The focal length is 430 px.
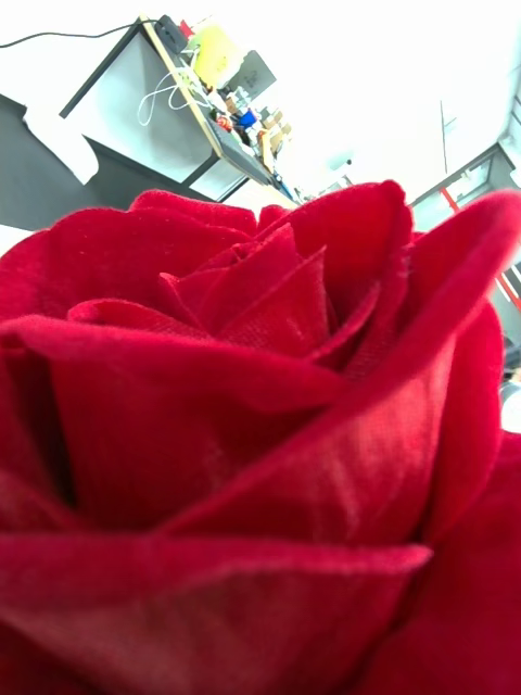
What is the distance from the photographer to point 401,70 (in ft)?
9.573

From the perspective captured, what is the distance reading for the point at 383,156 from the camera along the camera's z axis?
3835mm

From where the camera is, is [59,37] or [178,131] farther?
[178,131]

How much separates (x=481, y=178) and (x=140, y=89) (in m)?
3.887

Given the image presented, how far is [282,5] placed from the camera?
211.1 centimetres

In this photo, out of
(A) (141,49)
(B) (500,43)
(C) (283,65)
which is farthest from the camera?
(B) (500,43)

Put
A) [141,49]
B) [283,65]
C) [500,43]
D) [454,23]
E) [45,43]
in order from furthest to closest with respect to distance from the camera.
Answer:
[500,43], [454,23], [283,65], [141,49], [45,43]

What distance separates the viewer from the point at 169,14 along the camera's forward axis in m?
1.891

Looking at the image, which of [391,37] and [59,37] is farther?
[391,37]

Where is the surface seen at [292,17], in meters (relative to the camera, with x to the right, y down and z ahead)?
(0.178, -1.720, 2.190)

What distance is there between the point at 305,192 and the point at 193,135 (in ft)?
2.671

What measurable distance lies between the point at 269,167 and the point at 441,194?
324.4cm

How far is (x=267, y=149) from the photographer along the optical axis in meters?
2.350

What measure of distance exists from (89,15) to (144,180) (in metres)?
1.007

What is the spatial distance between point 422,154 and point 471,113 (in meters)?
0.510

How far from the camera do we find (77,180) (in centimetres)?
209.2

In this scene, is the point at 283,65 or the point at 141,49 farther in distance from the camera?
the point at 283,65

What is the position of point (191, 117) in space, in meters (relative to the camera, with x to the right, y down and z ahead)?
(-0.399, -1.380, 2.532)

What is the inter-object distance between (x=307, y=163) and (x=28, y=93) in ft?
5.291

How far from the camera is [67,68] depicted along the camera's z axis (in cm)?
190.6

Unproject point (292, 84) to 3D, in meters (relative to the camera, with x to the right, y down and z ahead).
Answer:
(0.210, -1.620, 2.588)

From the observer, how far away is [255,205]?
3.934 m

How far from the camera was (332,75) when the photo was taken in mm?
2677
